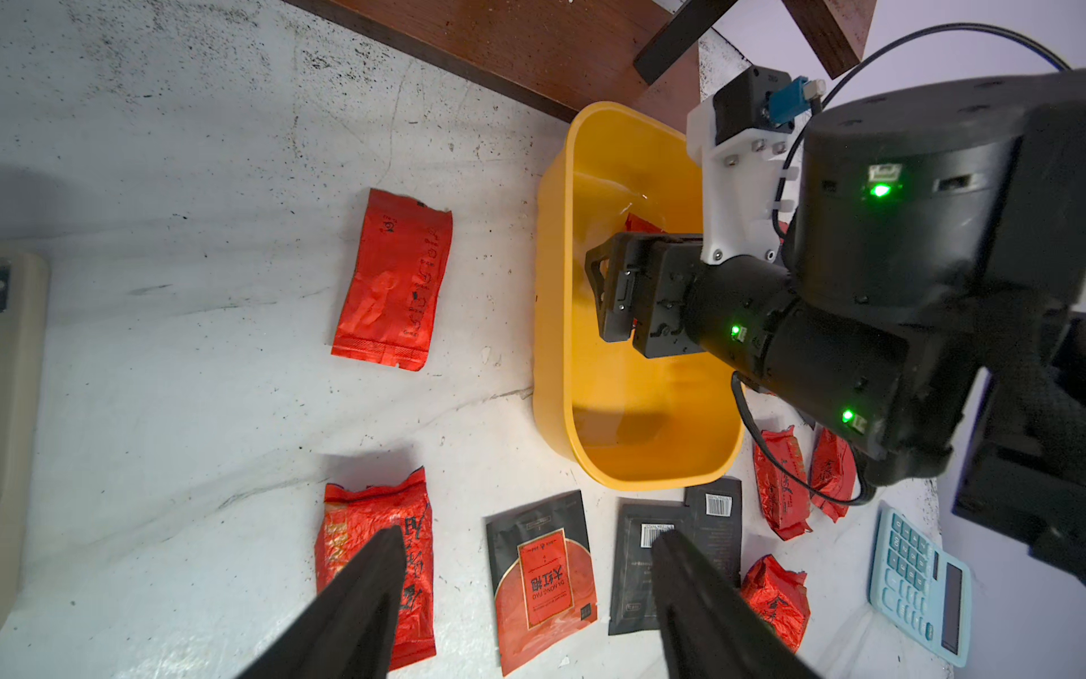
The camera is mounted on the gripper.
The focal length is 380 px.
How long is the red pouch near x=386, y=319 physically? No need to be exact.
Answer:
0.10 m
From the camera's point of view, which is nearer: the pale blue calculator near x=922, y=583 or the white bracket near x=741, y=166?
Answer:
the white bracket
